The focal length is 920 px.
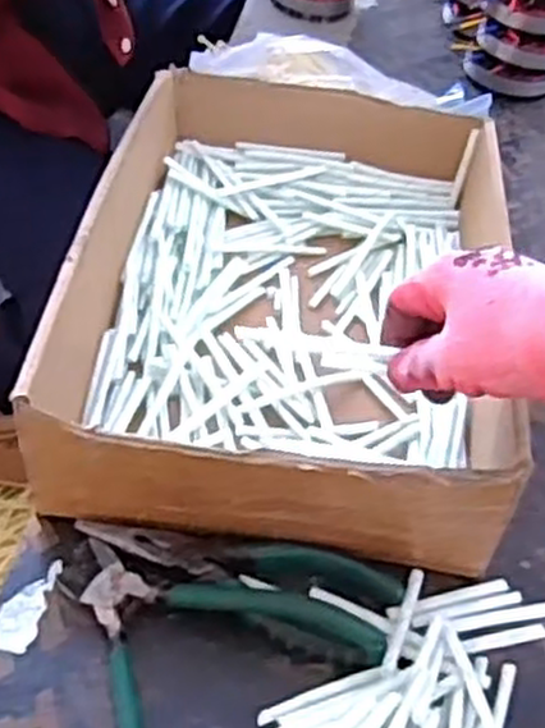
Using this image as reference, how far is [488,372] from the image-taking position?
1.243ft

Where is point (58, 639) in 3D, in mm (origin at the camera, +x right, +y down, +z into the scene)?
(-98, 124, 454)

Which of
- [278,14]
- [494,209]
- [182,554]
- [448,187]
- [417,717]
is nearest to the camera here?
[417,717]

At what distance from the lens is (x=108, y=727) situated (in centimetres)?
42.7

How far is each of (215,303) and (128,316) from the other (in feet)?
0.181

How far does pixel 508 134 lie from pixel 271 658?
50.7 cm

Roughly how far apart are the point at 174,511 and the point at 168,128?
11.81 inches

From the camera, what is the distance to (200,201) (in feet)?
2.080

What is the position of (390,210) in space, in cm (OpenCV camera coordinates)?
(8.5, -11.0, 64.5)

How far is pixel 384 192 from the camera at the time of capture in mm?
654

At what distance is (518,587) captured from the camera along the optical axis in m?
0.480

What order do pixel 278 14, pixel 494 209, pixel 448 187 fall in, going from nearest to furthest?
pixel 494 209, pixel 448 187, pixel 278 14

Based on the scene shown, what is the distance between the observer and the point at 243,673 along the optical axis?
0.450m

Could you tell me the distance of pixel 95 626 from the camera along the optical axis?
45.5 centimetres

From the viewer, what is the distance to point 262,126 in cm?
65.8

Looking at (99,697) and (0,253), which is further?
(0,253)

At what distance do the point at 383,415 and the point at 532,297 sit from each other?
7.71 inches

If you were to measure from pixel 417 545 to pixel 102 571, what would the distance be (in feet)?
0.511

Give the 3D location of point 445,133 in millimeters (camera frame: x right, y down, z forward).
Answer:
(124, -164, 637)

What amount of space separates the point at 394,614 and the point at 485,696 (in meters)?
0.054

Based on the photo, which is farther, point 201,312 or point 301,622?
point 201,312

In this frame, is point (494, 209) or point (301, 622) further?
point (494, 209)

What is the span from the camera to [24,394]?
1.413 feet
